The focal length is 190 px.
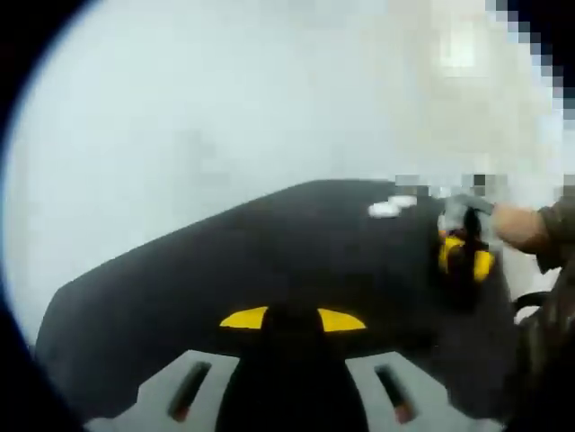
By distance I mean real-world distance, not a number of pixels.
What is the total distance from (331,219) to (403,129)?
0.532m

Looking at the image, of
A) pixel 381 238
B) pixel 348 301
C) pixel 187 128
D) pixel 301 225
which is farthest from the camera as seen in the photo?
pixel 187 128

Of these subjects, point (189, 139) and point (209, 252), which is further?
point (189, 139)

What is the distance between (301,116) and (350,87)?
26.6 centimetres

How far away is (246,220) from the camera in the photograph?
1.494 ft

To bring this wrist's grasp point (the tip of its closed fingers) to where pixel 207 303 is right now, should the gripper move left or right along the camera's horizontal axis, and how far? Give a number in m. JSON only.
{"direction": "left", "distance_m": 0.098}

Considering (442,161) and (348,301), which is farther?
(442,161)

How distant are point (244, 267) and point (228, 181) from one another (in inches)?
16.44

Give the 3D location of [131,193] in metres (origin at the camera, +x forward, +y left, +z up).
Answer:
(0.372, 0.440, 0.077)

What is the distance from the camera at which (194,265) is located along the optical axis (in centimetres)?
27.8

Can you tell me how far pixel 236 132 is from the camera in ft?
1.895

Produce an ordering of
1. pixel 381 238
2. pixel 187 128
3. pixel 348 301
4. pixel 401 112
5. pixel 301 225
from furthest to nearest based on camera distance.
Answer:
pixel 401 112 > pixel 187 128 > pixel 301 225 > pixel 381 238 > pixel 348 301

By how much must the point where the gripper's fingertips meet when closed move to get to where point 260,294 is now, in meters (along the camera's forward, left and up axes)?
(0.077, 0.036, -0.032)

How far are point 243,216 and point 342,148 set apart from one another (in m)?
0.571

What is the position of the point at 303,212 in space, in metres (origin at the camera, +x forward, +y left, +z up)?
(0.452, -0.022, 0.020)

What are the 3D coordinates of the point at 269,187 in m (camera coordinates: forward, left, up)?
(0.727, 0.093, 0.130)

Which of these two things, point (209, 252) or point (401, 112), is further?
point (401, 112)

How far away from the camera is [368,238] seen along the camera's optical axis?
28.8 centimetres

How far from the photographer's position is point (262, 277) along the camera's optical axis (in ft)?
0.765

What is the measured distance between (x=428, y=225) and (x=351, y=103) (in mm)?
651

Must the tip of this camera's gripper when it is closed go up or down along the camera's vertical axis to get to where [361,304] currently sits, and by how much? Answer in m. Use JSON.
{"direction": "down", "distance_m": 0.030}

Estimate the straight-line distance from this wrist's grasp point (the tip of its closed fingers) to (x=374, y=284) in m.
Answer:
0.112

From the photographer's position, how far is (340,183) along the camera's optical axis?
74.8cm

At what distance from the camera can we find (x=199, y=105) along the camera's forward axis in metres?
0.456

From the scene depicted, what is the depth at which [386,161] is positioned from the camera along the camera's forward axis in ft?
2.263

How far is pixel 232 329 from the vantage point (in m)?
0.078

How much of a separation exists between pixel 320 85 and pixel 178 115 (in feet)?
2.147
